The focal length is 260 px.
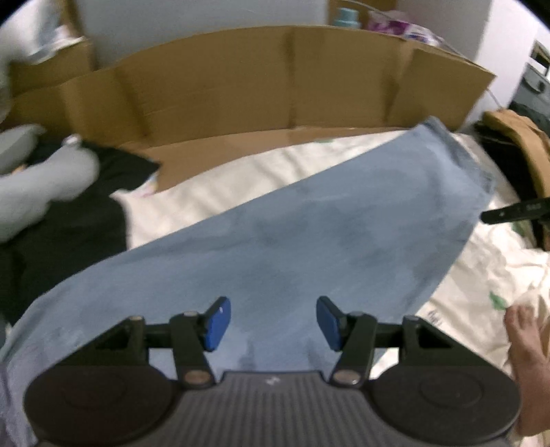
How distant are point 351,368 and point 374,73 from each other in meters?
0.554

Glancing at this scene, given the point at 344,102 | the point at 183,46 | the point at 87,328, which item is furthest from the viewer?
the point at 344,102

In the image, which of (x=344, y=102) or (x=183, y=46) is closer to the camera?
(x=183, y=46)

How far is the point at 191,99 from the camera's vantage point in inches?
17.08

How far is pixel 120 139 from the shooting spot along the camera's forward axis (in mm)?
433

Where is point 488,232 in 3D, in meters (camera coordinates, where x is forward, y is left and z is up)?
(0.355, -0.403, 0.005)

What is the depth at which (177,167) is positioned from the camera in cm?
45.4

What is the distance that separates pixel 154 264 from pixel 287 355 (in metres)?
0.199

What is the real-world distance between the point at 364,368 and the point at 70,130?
0.579 metres

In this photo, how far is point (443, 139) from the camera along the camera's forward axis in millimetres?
453

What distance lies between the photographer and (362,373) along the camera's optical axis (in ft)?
0.206

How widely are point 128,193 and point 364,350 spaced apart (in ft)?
1.454

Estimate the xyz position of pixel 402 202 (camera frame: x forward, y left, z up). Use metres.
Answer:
(0.392, -0.216, 0.056)

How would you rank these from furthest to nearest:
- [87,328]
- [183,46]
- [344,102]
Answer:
[344,102] → [183,46] → [87,328]

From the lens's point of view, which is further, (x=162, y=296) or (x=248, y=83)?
(x=248, y=83)

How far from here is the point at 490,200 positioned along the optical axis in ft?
1.292

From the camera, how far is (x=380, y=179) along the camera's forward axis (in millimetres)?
418

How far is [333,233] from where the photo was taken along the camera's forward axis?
1.182ft

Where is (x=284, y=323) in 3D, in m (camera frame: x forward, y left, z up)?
(0.294, -0.011, -0.107)

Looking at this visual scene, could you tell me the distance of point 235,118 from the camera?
48.5 centimetres

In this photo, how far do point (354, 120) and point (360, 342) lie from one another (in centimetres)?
56.4

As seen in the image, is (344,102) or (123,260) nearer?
(123,260)

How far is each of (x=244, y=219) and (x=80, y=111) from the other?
1.302ft
